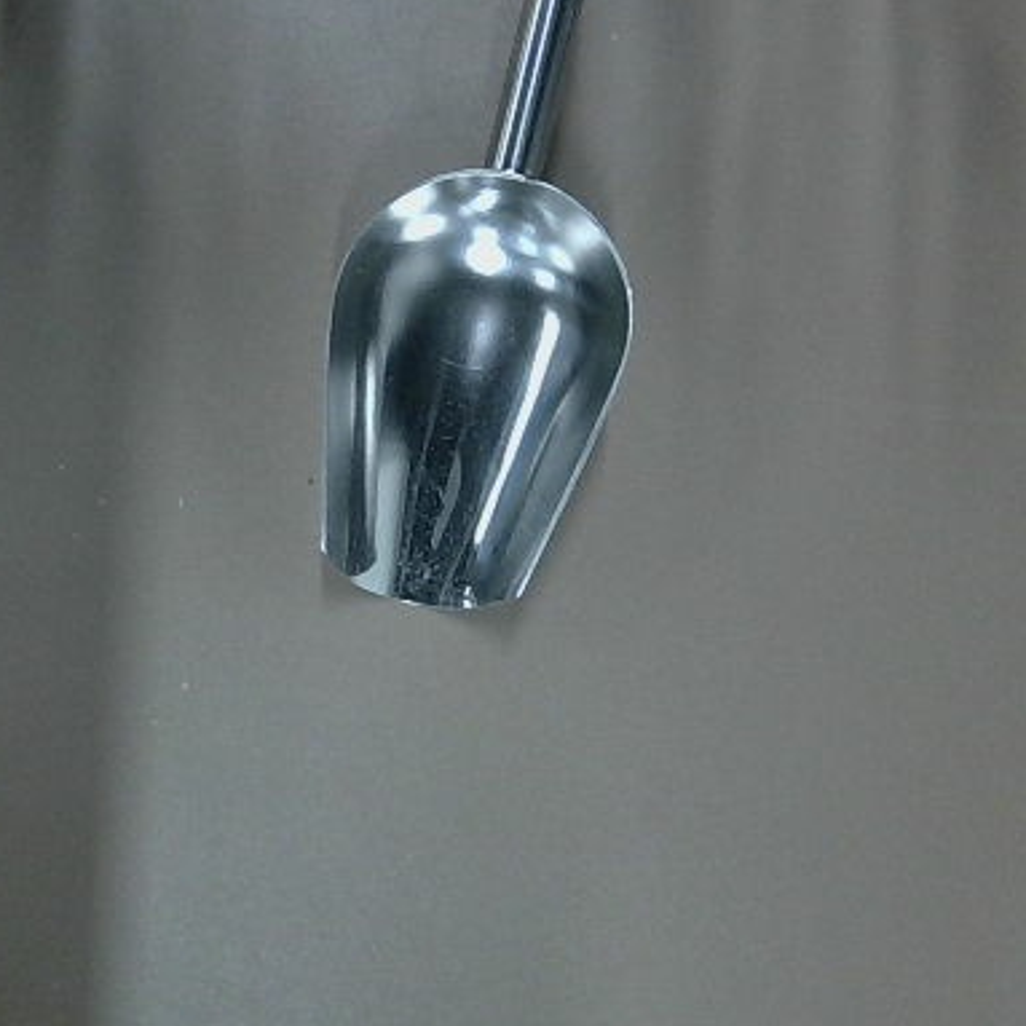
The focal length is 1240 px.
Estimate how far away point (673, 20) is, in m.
0.447
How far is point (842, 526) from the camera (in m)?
0.444
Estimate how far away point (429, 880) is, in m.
0.435
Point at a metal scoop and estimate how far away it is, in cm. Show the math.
Position in the image: (478, 341)
Edges: (379, 215), (620, 264)
Apparent size = sqrt((620 - 379)^2 + (264 - 215)^2) = 246 px
Real size ≈ 8.0 cm
Distance = focal length * real size / apparent size = 1240 * 8.0 / 246 = 40.3 cm
